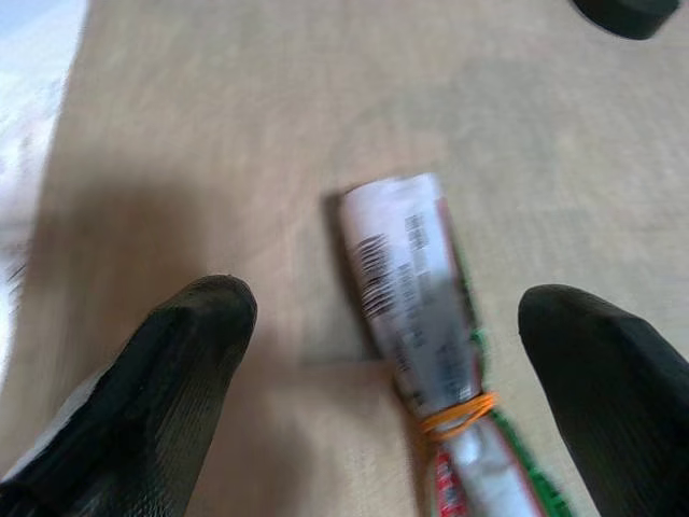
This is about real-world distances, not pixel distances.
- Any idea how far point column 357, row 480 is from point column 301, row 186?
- 11.1 centimeters
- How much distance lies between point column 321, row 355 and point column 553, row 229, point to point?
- 12.2 centimeters
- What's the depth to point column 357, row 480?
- 13.4 centimeters
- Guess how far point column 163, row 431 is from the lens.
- 6.2 centimeters
